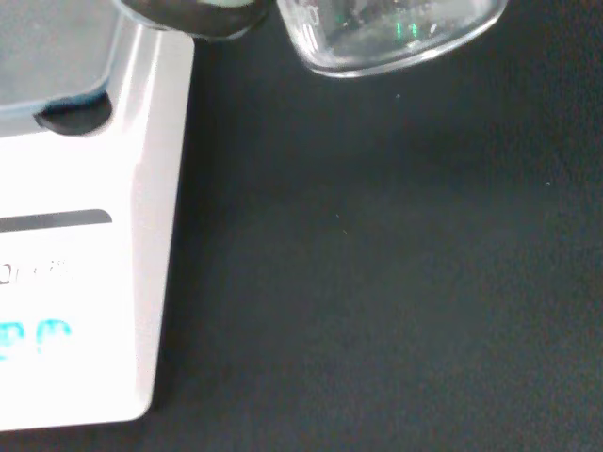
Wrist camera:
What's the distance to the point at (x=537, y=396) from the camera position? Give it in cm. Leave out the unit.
20.9
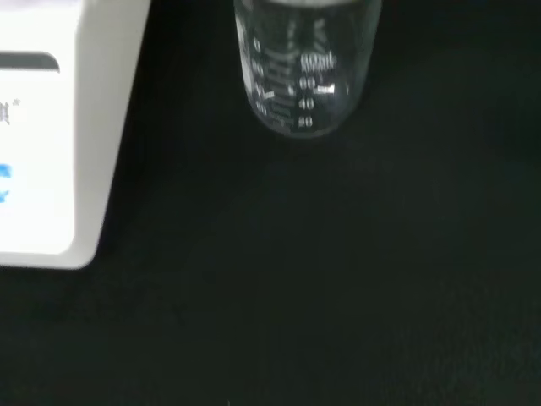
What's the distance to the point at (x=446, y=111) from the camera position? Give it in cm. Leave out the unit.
21.8
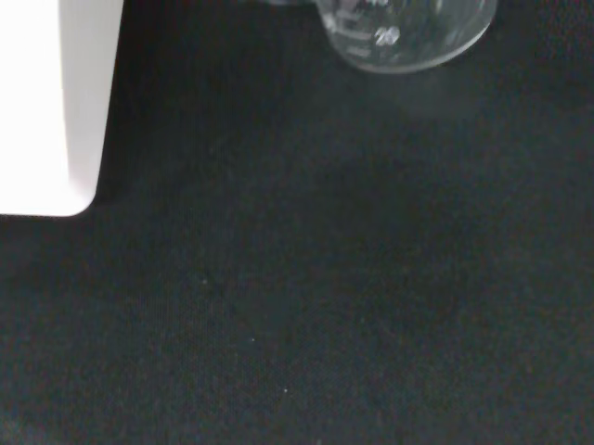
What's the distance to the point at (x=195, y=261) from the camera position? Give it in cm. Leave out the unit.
15.7
